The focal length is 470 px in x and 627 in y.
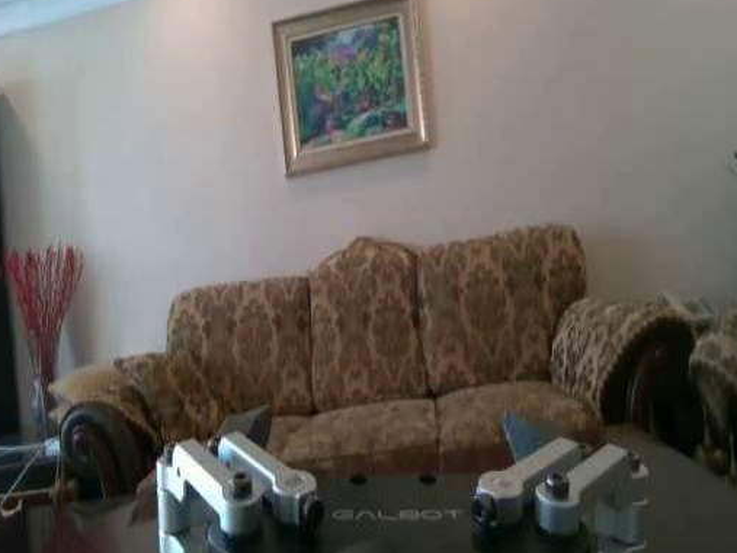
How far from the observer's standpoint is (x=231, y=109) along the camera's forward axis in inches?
105.08

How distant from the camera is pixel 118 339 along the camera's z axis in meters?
2.709

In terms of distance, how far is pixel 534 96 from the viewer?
2.479 meters

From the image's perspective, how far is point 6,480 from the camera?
190.9 cm

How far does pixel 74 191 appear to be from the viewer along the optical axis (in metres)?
2.768

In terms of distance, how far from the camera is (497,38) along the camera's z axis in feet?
8.212

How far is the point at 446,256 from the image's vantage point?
7.334 feet

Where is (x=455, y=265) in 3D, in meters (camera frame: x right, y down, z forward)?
(0.406, -0.039, 2.215)

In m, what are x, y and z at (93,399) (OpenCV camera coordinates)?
(-1.064, 0.357, 1.802)

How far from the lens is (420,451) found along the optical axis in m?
1.567

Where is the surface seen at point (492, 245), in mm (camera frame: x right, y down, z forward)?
(575, -110, 2212)

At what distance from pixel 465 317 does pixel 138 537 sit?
151.0 cm

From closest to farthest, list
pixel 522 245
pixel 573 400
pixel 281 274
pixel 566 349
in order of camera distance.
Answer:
pixel 573 400
pixel 566 349
pixel 522 245
pixel 281 274

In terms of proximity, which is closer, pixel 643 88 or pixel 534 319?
pixel 534 319

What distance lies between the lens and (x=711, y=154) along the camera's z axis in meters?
2.377

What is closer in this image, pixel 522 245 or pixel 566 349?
pixel 566 349

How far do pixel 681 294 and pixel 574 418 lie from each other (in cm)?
124.0

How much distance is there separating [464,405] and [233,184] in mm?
1599

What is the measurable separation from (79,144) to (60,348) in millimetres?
917

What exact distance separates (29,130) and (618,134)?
337.5cm

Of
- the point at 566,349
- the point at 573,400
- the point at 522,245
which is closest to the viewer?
the point at 573,400

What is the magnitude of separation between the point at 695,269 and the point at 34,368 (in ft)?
11.500

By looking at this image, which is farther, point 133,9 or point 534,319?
point 133,9
